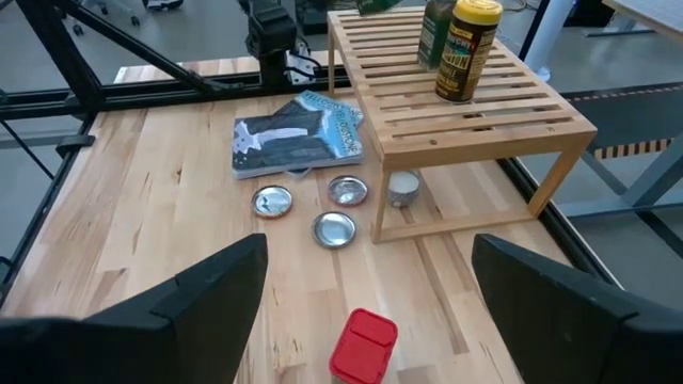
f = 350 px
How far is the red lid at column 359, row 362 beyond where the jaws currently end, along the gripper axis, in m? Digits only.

0.133

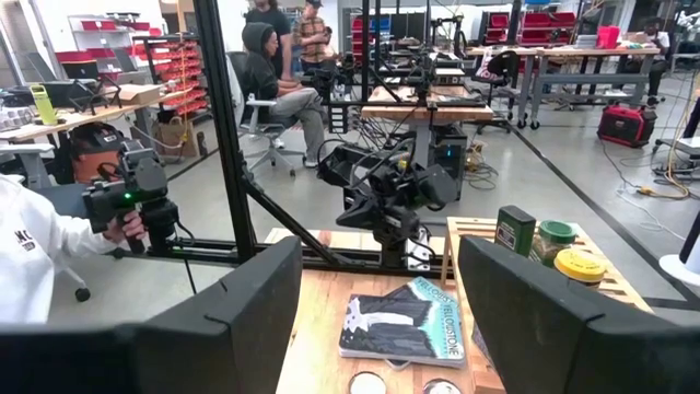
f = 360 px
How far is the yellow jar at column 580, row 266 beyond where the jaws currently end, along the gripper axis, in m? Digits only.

0.252

